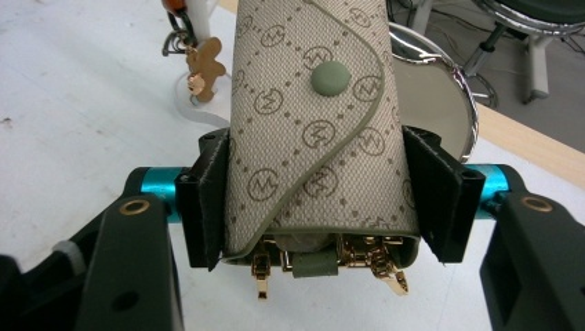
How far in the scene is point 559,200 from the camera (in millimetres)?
274

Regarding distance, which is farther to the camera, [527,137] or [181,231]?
[527,137]

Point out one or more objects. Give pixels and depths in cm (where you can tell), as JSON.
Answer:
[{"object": "gingerbread charm", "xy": [202, 65], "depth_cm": 22.7}, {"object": "white post", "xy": [200, 15], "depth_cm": 19.3}, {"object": "gold key hooks", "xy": [362, 257]}]

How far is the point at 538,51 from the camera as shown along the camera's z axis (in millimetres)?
1350

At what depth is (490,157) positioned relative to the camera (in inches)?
11.42

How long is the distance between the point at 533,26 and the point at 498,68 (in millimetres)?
722

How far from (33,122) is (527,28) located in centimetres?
99.5

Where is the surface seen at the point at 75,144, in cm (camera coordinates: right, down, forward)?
(-17.7, -1.7, 24.3)

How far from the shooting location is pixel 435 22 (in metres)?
1.541

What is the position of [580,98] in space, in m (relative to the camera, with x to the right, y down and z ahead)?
(1.262, -0.292, 1.308)

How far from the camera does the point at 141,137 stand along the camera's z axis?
0.253 meters

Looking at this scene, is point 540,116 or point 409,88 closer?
point 409,88

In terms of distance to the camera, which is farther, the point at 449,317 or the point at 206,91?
the point at 206,91

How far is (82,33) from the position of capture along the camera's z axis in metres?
0.313

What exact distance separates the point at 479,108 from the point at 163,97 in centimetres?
34.9

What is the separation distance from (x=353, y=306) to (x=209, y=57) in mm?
208

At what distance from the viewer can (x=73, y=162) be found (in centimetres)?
23.4

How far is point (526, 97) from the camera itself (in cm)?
124.5
